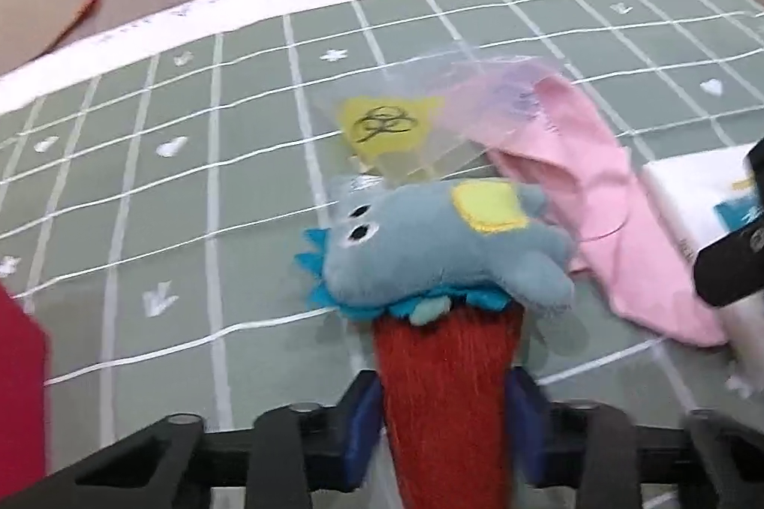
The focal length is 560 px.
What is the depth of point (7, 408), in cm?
13.7
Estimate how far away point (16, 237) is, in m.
0.220
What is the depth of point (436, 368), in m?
0.141
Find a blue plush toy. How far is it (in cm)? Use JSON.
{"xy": [412, 248], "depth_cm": 14.9}
